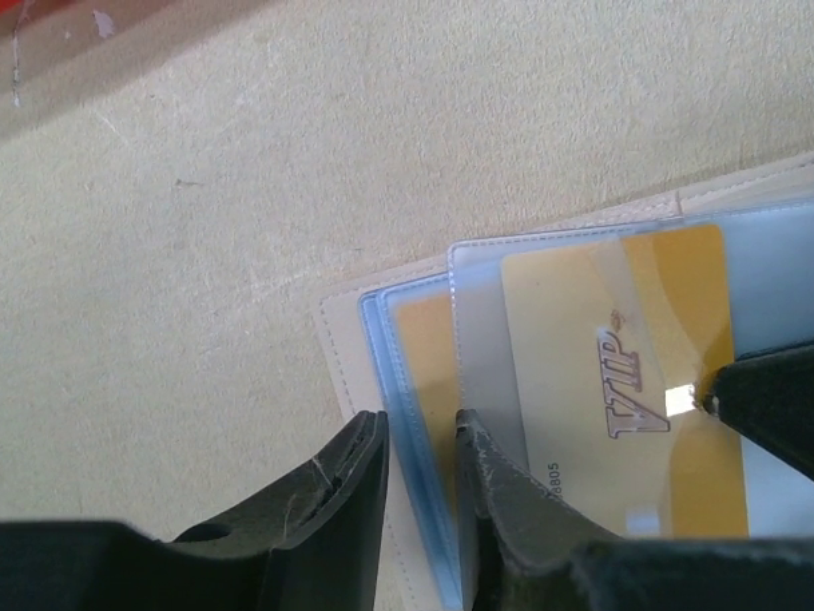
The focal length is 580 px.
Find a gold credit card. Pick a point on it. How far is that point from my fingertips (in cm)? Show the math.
Where the fingertips would meet: at (419, 423), depth: about 14.8 cm
Gold credit card: at (619, 328), depth: about 14.7 cm
Forward = object depth - fingertip depth = 14.7 - 14.8 = -0.1 cm
Right of the fingertips: about 5.1 cm
Down from the fingertips: about -2.5 cm
Distance = sqrt(forward^2 + right^2 + down^2) = sqrt((-0.1)^2 + 5.1^2 + (-2.5)^2) = 5.7 cm
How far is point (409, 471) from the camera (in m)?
0.16
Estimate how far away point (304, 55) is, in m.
0.15
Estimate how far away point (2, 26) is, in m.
0.16
